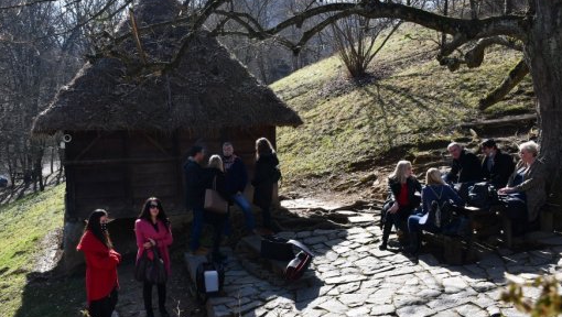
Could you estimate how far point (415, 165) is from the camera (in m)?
14.3

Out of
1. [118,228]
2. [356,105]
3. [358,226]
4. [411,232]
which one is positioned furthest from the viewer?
[356,105]

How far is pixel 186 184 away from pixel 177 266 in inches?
81.3

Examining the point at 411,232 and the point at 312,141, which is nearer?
the point at 411,232

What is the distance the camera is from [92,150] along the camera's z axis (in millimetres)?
12080

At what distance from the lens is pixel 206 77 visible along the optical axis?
12443 mm

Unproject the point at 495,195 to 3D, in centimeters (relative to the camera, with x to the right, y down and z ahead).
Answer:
(301, 52, 813)

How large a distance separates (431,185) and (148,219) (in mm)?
3936

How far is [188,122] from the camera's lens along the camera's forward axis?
11.6 meters

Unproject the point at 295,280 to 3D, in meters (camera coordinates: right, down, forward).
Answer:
(0.20, 1.65, 7.83)

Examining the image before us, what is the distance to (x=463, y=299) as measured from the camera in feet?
20.9

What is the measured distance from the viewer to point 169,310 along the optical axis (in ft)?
28.7

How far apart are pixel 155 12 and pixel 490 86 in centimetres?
1026

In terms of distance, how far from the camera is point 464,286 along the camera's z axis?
6.73 meters

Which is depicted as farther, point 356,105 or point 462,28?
point 356,105

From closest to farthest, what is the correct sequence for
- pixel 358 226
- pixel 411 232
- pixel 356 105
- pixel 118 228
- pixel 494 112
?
pixel 411 232
pixel 358 226
pixel 118 228
pixel 494 112
pixel 356 105

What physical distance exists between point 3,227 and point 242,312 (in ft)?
53.8

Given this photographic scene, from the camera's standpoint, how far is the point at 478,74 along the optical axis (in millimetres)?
18924

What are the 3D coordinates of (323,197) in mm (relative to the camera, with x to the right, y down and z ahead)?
(1048, 967, 14268)

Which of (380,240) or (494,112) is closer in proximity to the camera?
(380,240)

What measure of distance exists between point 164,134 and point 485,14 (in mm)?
11011

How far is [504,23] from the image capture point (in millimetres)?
8382

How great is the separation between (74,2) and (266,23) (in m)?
11.4
